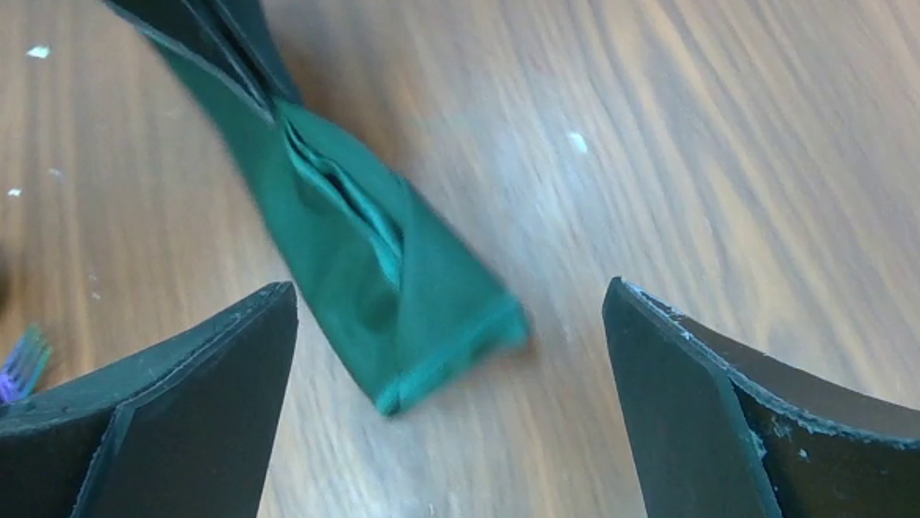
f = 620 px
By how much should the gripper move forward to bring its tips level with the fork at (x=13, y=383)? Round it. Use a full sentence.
Only counting the approach direction, the fork at (x=13, y=383) is forward of the fingertip plane by 5 centimeters.
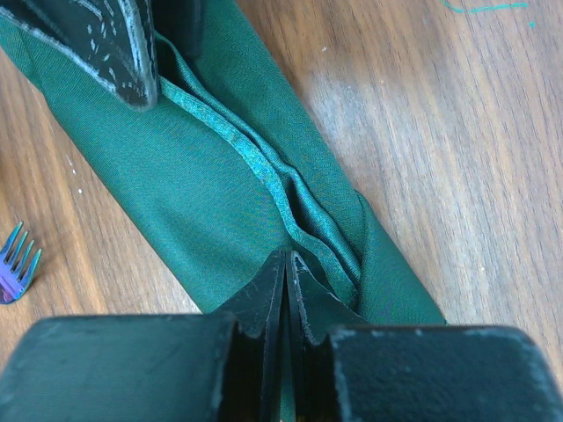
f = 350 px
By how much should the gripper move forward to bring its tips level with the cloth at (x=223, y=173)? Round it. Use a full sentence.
Only counting the approach direction, the cloth at (x=223, y=173) is forward of the fingertip plane by 3 centimeters.
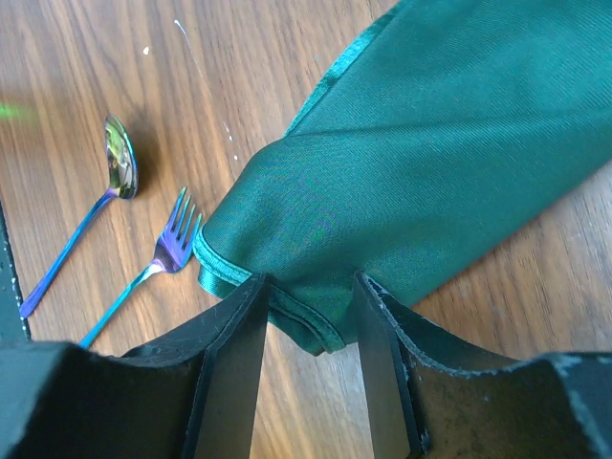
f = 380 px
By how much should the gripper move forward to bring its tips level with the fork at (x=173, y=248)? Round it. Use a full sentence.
Only counting the approach direction, the fork at (x=173, y=248) is forward of the fingertip plane by 4 centimeters.
